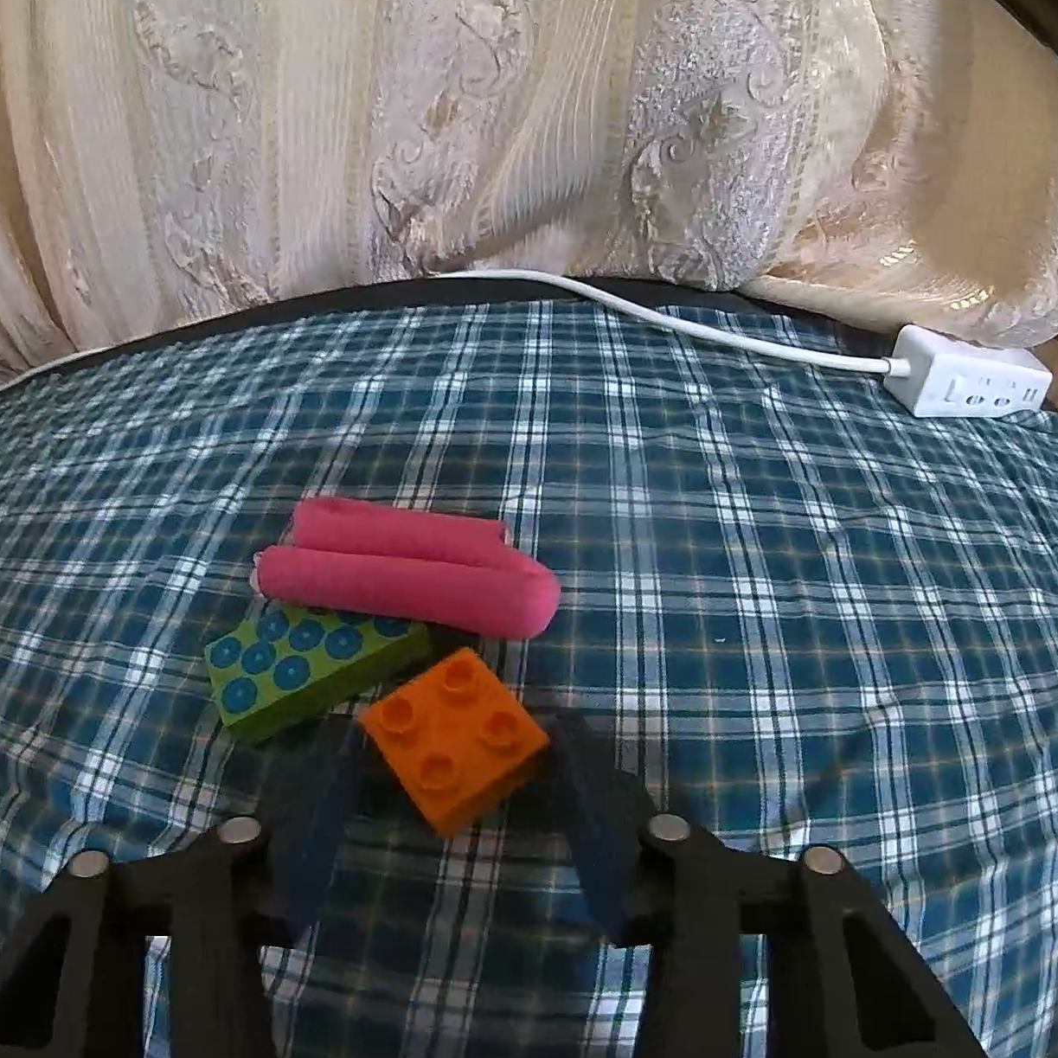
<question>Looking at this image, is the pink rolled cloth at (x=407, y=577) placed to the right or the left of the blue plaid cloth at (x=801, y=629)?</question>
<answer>left</answer>
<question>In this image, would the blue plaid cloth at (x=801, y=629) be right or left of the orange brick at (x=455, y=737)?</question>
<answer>right</answer>
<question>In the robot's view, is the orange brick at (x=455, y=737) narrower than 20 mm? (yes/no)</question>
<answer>No</answer>
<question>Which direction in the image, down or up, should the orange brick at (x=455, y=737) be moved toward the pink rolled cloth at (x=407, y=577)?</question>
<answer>up</answer>
